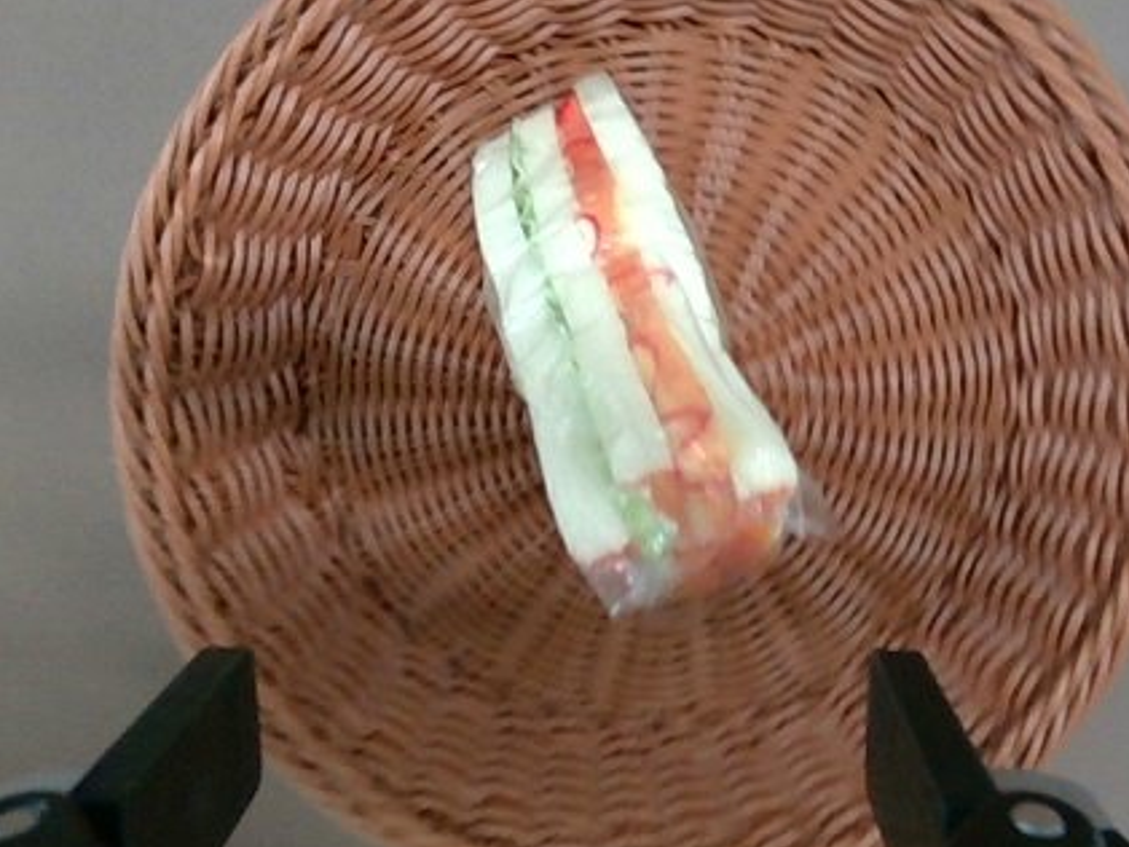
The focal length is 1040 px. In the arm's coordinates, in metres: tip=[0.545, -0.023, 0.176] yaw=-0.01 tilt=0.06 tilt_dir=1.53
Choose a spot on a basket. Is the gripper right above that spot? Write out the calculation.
Basket: at (913, 170)
Going straight down, the gripper lands at: (583, 585)
Gap right in the image ≈ 0.094 m
Gap up in the image ≈ 0.084 m
Image right, in the arm's axes = (cos(yaw), sin(yaw)) = (cos(-0.01), sin(-0.01)) = (1.000, -0.010)
Image up, in the arm's axes = (-sin(yaw), cos(yaw)) = (0.010, 1.000)
Move = gap right · image right + gap up · image up = 0.094 · (1.000, -0.010) + 0.084 · (0.010, 1.000) = (0.095, 0.083) m
Target = tip + move = (0.545, -0.023) + (0.095, 0.083) = (0.640, 0.060) m
Length of the move = √(0.095² + 0.083²) = 0.126 m
Lined up (within 0.02 m)? 0.126 ≥ 0.02, so no
